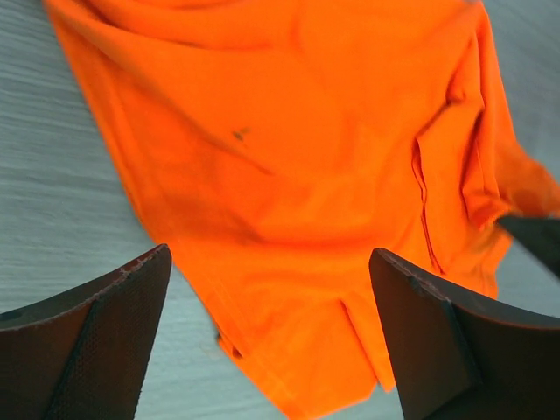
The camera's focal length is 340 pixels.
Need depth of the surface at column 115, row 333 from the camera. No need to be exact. From the lens, the surface at column 115, row 333 is about 4 inches away.
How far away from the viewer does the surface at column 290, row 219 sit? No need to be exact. The estimated depth of the surface at column 290, row 219 from the camera is 9 inches.
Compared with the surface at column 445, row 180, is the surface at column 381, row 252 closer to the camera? yes
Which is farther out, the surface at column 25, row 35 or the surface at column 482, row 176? Comparing how far the surface at column 25, row 35 and the surface at column 482, row 176 are from the camera, the farther is the surface at column 482, row 176.
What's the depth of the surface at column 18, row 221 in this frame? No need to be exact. The camera sees the surface at column 18, row 221 at a depth of 7 inches.
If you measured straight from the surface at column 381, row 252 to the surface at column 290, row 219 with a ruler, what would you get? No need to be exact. Between the surface at column 381, row 252 and the surface at column 290, row 219, the distance is 4 inches.
